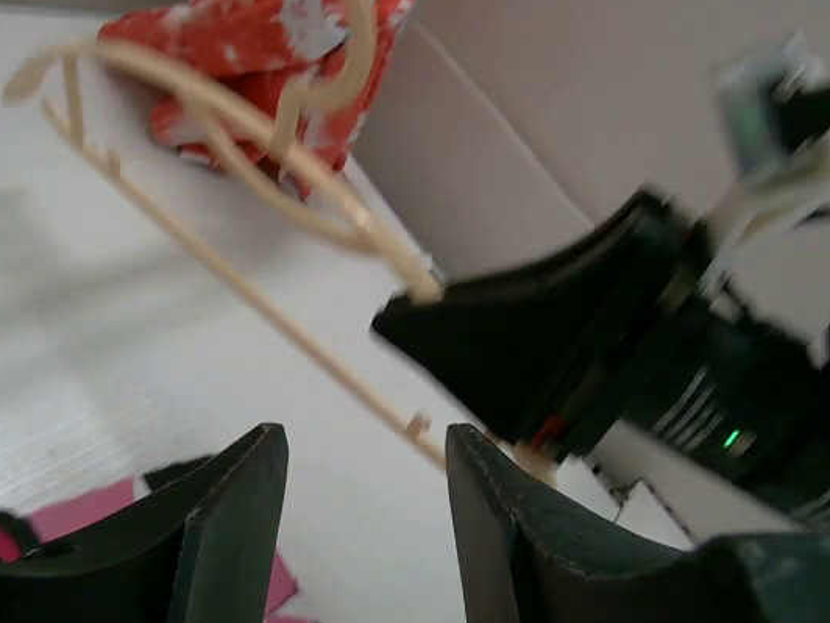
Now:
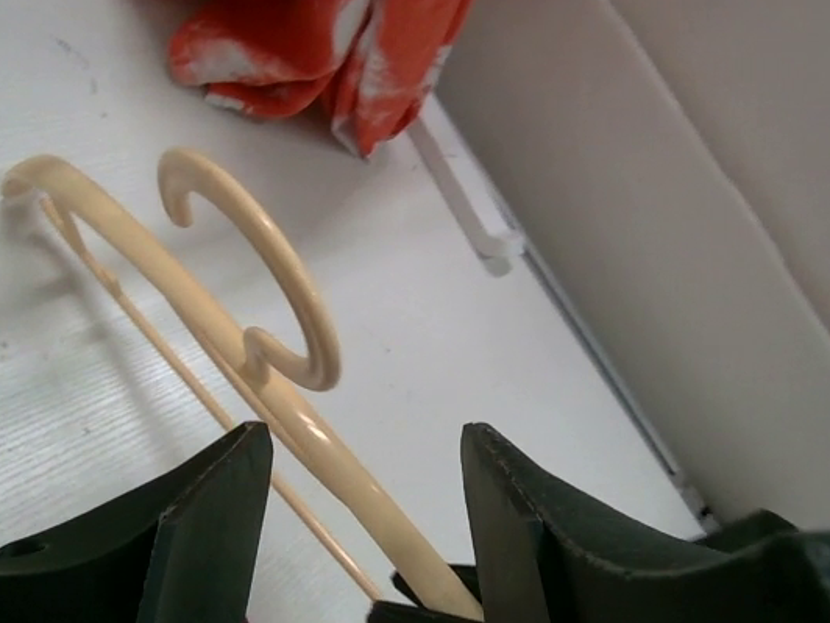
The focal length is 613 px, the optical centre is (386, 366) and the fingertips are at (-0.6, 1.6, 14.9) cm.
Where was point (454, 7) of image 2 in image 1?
[370, 84]
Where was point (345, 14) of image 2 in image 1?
[292, 89]
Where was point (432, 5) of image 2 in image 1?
[355, 82]
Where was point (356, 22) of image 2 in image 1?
[301, 94]
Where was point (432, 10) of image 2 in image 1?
[355, 85]
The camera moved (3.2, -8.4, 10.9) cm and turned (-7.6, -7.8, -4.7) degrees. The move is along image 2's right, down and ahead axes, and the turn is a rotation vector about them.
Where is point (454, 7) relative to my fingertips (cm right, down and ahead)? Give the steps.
Match in image 1: (370, 84)
Lens distortion: small
With the camera's turn undone = (370, 84) rotated by (7.6, 7.8, 4.7) degrees = (484, -21)
Shift in x = 484 − 454 = 30 px
Pixels from centre = 484 − 386 = 98 px
Depth = (focal length × move right − pixels from centre × move ahead) / shift = (613 × 3.2 − 98 × 10.9) / 30 = (1961.6 − 1068.2) / 30 = 893.4 / 30 = 29.8 cm
Right of the camera ≈ 3.3 cm
Down from the camera ≈ -17.7 cm
Offset = (right, down, depth) − fingertips = (3.3, -17.7, 29.8) − (-0.6, 1.6, 14.9) = (3.9, -19.3, 14.9) cm
Between the fingers? no
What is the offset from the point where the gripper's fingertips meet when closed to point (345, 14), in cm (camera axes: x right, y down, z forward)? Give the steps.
Match in image 1: (292, 89)
Lens distortion: small
With the camera's turn undone = (292, 89) rotated by (7.6, 7.8, 4.7) degrees = (400, -16)
Shift in x = 400 − 345 = 55 px
Pixels from centre = 400 − 386 = 14 px
Depth = (focal length × move right − pixels from centre × move ahead) / shift = (613 × 3.2 − 14 × 10.9) / 55 = (1961.6 − 152.6) / 55 = 1809 / 55 = 32.9 cm
Right of the camera ≈ -2.2 cm
Down from the camera ≈ -19.1 cm
Offset = (right, down, depth) − fingertips = (-2.2, -19.1, 32.9) − (-0.6, 1.6, 14.9) = (-1.6, -20.7, 18.0) cm
Between the fingers? no
